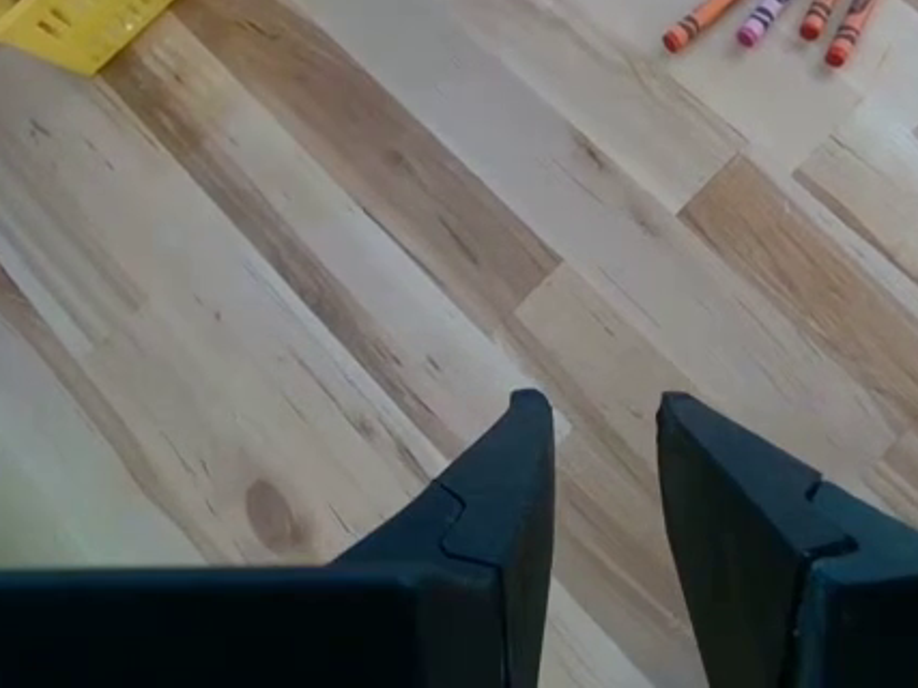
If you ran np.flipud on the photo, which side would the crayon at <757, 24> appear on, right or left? Right
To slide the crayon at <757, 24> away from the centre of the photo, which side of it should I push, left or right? Left
